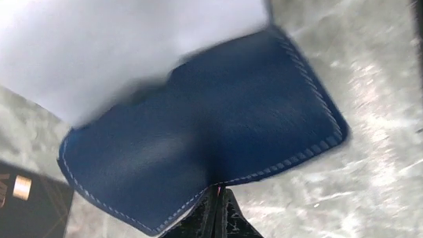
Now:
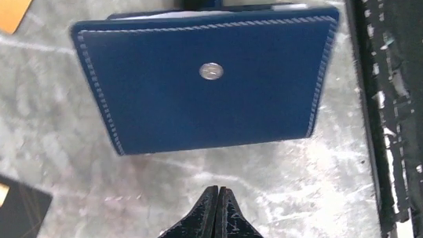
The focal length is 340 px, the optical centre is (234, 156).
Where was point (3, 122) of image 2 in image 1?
[13, 113]
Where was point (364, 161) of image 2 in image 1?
[422, 129]
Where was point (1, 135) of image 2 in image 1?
[13, 127]
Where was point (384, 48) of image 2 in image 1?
out of view
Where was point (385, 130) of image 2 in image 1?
out of view
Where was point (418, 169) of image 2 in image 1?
out of view
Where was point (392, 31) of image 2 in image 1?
out of view
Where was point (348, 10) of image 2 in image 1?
out of view
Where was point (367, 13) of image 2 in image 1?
out of view
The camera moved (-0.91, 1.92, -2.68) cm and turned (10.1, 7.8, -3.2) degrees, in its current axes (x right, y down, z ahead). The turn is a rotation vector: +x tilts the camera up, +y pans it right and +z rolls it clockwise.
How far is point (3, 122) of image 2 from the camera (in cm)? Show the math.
Match in image 1: (13, 113)
Lens distortion: small
With the camera's turn undone = (13, 113) rotated by (-10.1, -7.8, 3.2) degrees = (-55, 157)
Shift in x = -55 − 3 = -58 px
Pixels from centre = -55 − 234 = -289 px
Depth = (focal length × move right − pixels from centre × move ahead) ÷ shift = (340 × (-0.91) − (-289) × (-2.68)) ÷ (-58) = (-309.4 − 774.52) ÷ (-58) = -1083.92 ÷ (-58) = 18.7 cm
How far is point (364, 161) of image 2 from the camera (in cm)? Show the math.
Match in image 1: (422, 129)
Lens distortion: small
With the camera's turn undone = (422, 129) rotated by (-10.1, -7.8, 3.2) degrees = (366, 198)
Shift in y = 198 − 161 = 37 px
Pixels from centre = 198 − 156 = 42 px
Depth = (focal length × move down − pixels from centre × move ahead) ÷ shift = (340 × 1.92 − 42 × (-2.68)) ÷ 37 = (652.8 − (-112.56)) ÷ 37 = 765.36 ÷ 37 = 20.7 cm
